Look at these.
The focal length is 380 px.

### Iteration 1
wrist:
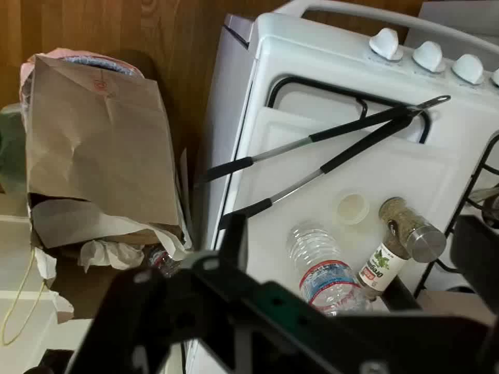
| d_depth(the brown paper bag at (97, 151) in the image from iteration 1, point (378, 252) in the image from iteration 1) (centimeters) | 10.4 |

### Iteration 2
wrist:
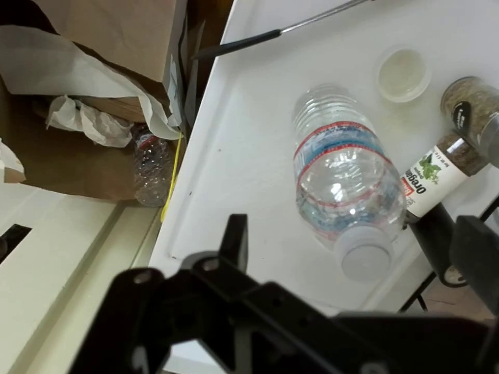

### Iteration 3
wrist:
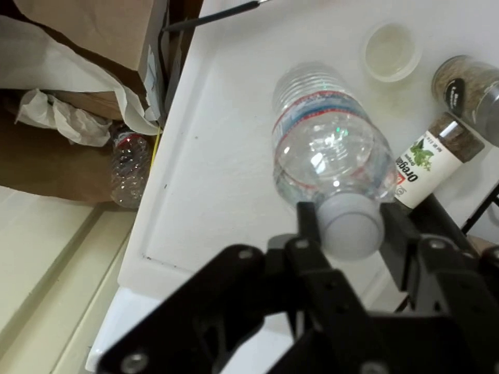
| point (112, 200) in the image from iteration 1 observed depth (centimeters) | 56.9 |
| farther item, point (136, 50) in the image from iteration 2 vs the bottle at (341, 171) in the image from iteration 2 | point (136, 50) in the image from iteration 2 |
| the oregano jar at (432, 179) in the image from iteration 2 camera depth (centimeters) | 33.0 |
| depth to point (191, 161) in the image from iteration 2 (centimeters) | 38.4 |
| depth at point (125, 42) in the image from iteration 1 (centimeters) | 119.9 |
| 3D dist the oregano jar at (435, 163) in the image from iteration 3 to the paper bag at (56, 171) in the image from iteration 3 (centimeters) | 53.9 |
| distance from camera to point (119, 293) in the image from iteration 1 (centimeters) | 10.3 |
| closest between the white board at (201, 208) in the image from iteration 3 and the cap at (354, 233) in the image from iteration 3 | cap |
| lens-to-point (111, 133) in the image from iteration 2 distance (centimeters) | 62.2 |
